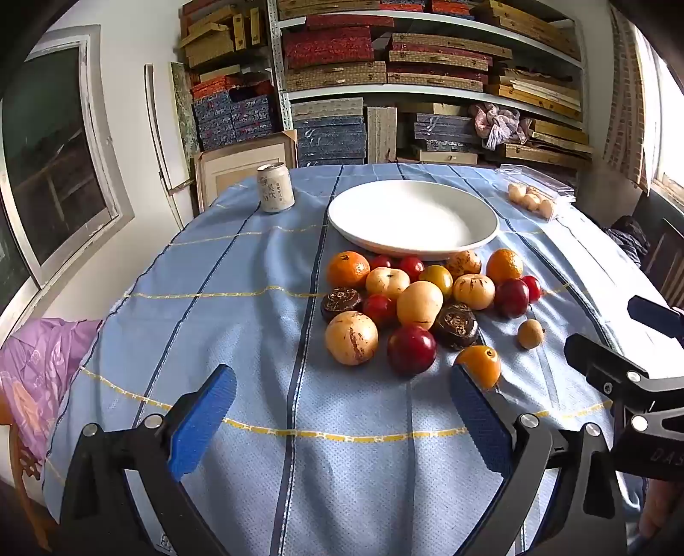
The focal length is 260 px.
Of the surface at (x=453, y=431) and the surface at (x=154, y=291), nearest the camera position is the surface at (x=453, y=431).
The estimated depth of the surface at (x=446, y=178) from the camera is 0.606 meters.
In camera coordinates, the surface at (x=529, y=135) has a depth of 1.003 meters.
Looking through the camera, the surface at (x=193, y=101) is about 1.157 meters away.
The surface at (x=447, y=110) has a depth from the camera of 1.153 meters.
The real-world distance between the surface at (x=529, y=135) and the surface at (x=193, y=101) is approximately 2.064 meters.
